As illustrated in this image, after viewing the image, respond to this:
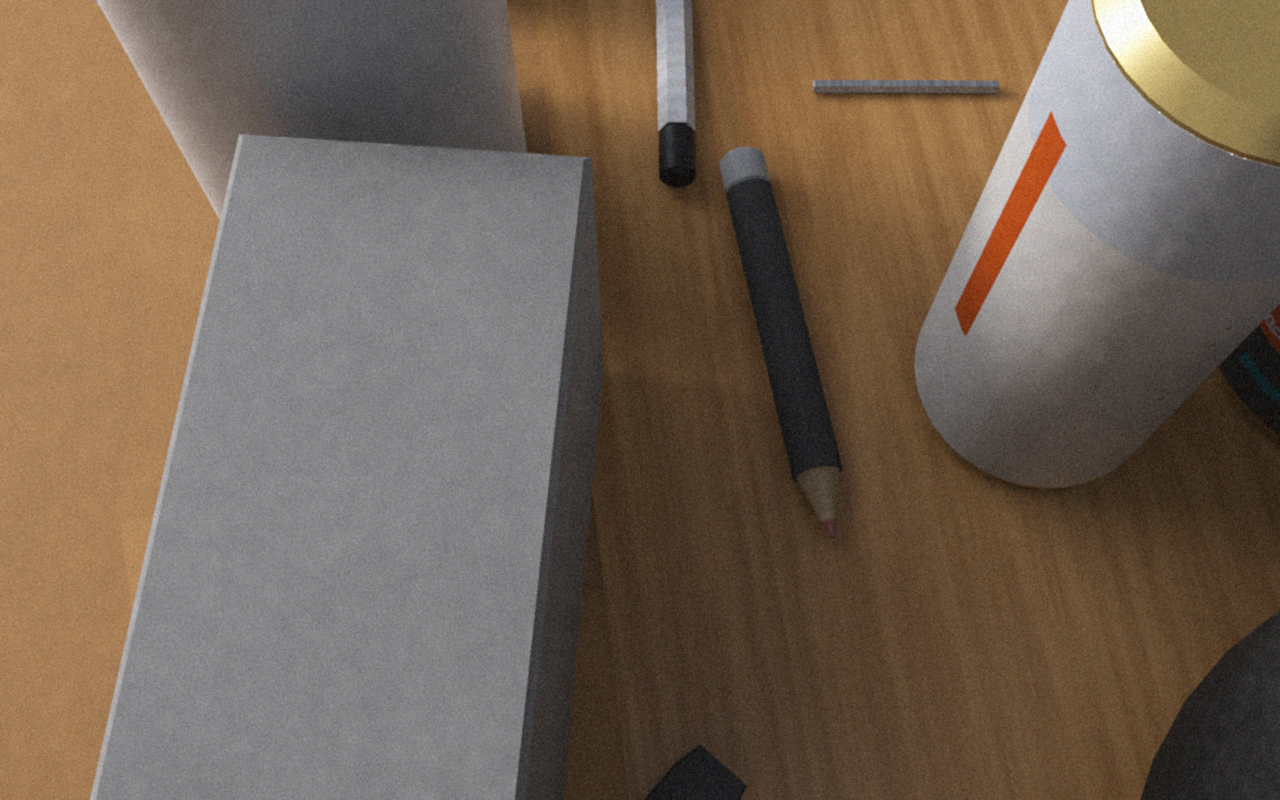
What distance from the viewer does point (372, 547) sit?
0.195 meters

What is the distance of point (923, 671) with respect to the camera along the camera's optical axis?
0.277 meters

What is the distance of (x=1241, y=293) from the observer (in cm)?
20.4

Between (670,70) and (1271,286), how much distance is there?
16.1 centimetres

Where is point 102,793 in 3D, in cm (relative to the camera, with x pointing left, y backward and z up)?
(7.2, -18.2, -5.3)

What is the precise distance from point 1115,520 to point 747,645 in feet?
0.276

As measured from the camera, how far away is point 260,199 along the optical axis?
0.217m

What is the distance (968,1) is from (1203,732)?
0.619ft

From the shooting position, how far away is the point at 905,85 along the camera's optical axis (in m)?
0.328

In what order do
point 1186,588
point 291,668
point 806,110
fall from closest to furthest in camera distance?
point 291,668 → point 1186,588 → point 806,110

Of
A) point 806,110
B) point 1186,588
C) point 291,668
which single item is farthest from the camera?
point 806,110

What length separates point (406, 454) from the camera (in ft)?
0.658

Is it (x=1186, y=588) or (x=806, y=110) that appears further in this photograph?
(x=806, y=110)

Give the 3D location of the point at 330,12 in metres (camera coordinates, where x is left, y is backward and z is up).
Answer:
(0.048, -0.210, 0.060)

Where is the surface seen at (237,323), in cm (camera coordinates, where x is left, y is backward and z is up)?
(6.2, -20.9, 1.2)

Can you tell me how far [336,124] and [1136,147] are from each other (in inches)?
5.19

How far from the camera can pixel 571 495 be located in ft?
0.753

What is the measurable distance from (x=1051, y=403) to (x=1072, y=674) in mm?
63

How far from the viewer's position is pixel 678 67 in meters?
0.324

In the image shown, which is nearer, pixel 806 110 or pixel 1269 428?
pixel 1269 428

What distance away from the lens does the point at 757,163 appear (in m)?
0.311

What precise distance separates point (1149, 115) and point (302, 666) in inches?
5.38

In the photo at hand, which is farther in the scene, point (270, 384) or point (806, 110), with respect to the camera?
point (806, 110)
